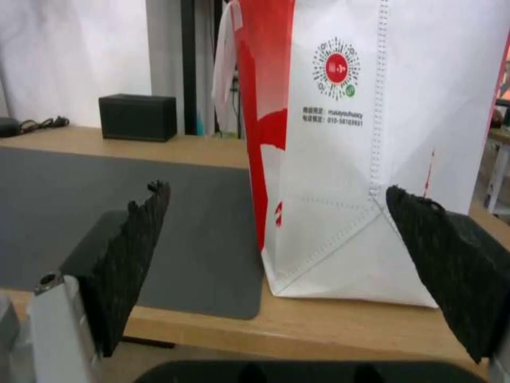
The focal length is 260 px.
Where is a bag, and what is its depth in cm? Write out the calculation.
Location: (340, 159)
Edge pixels: (255, 154), (482, 154)
Size in pixels = 482 - 255 = 227 px
True size: about 22.9 cm
Distance from the camera = focal length * true size / size in pixels = 260 * 22.9 / 227 = 26.2 cm
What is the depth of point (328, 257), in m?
0.28
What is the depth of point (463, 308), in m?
0.08
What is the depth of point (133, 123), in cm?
78.7
